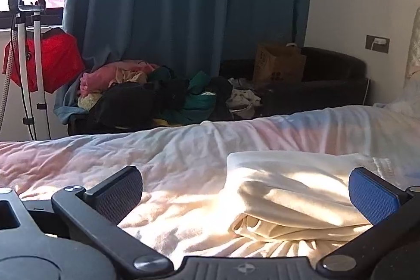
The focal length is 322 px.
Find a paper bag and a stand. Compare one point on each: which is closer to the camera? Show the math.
Paper bag: at (279, 63), depth ~ 184.4 cm
Stand: at (38, 43), depth ~ 118.3 cm
Compare the depths: 118.3 < 184.4
Closer to the camera: stand
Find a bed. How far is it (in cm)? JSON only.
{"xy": [28, 171], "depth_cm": 57.1}
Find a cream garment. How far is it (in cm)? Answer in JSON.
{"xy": [295, 195], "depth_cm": 52.2}
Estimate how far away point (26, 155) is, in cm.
62.0
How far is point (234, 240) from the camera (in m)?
0.485
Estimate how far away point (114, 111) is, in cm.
122.7
